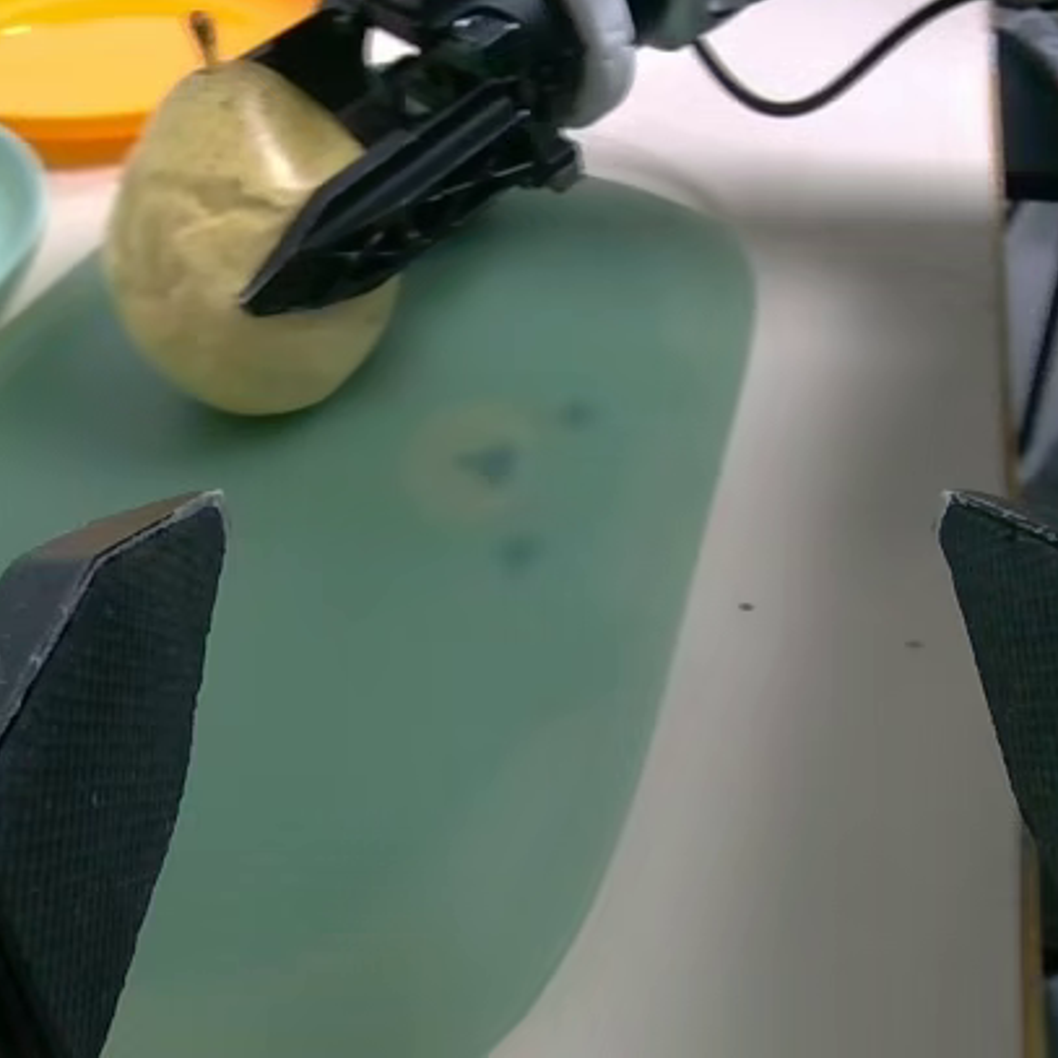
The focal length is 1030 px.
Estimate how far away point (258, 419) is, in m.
0.269
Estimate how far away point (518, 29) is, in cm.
24.2
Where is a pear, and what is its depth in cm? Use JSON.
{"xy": [243, 243], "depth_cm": 22.8}
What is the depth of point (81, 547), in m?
0.078
